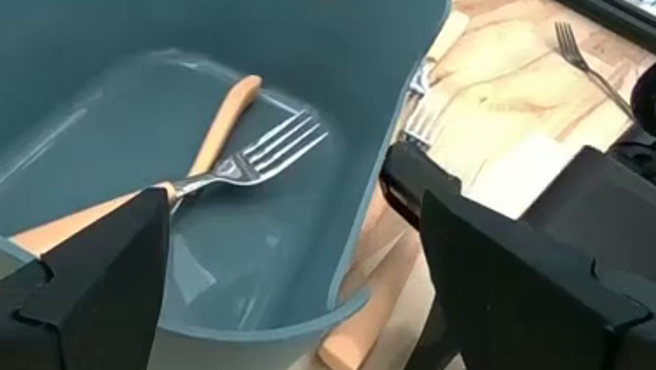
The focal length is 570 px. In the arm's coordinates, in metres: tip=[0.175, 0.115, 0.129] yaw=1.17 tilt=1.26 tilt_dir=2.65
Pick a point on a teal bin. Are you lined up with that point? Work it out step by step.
Teal bin: pixel (100, 128)
Where the gripper would land, going straight down: below the picture
Error right in the picture ≈ -0.058 m
Error up in the picture ≈ 0.167 m
Picture right, in the arm's axes = (cos(yaw), sin(yaw)) = (cos(1.17), sin(1.17)) = (0.390, 0.921)
Picture up, in the arm's axes = (-sin(yaw), cos(yaw)) = (-0.921, 0.390)
Move = error right · picture right + error up · picture up = -0.058 · (0.390, 0.921) + 0.167 · (-0.921, 0.390) = (-0.176, 0.012) m
Target = tip + move = (0.175, 0.115) + (-0.176, 0.012) = (-0.001, 0.127) m
Distance to move = √((-0.176)² + 0.012²) = 0.176 m
Lined up (within 0.02 m)? 0.176 ≥ 0.02, so no
